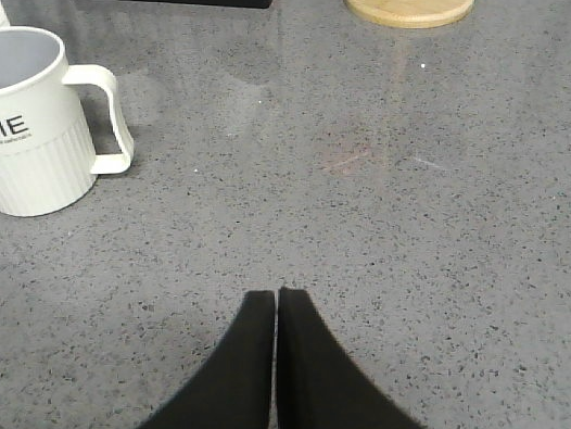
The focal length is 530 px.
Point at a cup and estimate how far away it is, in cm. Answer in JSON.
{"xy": [21, 120], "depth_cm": 30.5}
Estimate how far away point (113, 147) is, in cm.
41.0
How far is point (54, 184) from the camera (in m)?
0.34
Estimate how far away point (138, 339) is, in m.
0.29
